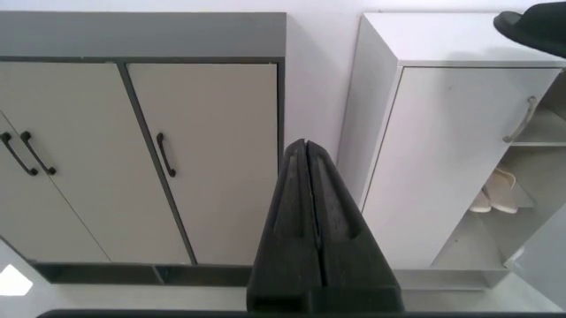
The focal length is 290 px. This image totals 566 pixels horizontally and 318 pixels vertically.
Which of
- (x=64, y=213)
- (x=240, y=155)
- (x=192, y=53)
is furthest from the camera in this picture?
(x=64, y=213)

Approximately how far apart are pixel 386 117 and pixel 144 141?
1.436 feet

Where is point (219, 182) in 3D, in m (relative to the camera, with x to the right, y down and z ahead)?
(-0.125, 0.042, 0.613)

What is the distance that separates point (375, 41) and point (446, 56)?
0.481ft

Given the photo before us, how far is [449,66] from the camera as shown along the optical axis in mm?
433

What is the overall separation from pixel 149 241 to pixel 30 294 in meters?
0.515

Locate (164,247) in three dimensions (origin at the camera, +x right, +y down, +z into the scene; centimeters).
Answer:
(-31.1, 23.2, 79.8)

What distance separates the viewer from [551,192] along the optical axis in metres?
0.700

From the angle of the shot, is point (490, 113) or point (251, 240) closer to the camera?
point (490, 113)

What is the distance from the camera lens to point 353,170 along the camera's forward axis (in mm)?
710

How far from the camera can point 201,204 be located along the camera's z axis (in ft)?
2.182

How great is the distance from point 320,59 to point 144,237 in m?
0.635

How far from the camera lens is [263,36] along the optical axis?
1.652ft

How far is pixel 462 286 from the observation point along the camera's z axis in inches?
37.23

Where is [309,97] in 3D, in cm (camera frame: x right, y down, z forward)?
(8.0, -17.1, 78.0)

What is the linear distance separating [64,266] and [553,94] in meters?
1.437

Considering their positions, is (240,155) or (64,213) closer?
(240,155)

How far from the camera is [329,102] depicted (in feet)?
2.588

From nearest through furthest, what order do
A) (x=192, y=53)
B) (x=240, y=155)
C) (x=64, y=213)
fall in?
(x=192, y=53) < (x=240, y=155) < (x=64, y=213)

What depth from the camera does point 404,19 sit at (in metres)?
0.597

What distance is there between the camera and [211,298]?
931 millimetres

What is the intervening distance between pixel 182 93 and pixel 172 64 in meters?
0.047

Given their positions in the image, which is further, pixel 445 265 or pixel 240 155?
pixel 445 265
